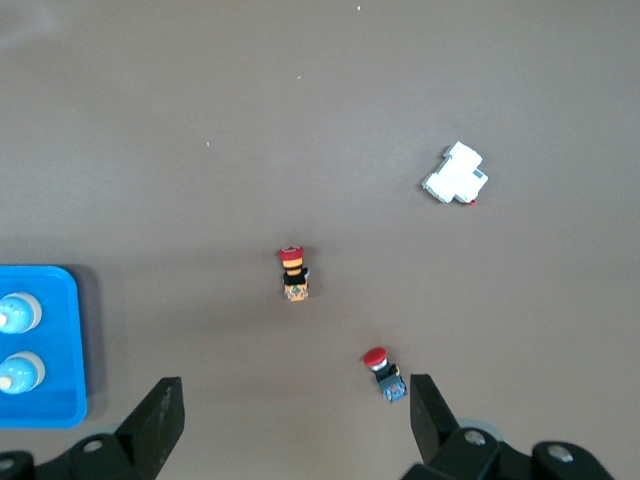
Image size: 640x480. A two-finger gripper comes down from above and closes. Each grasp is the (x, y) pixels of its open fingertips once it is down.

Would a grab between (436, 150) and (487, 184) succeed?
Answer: Yes

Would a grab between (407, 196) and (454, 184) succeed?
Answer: No

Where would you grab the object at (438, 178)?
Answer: [[432, 161], [481, 190]]

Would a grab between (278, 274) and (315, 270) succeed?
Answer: Yes

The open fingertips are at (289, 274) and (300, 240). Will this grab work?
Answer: No

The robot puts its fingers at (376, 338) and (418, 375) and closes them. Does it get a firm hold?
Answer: No

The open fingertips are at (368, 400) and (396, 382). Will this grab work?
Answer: No

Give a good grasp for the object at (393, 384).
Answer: [[370, 379], [401, 362]]

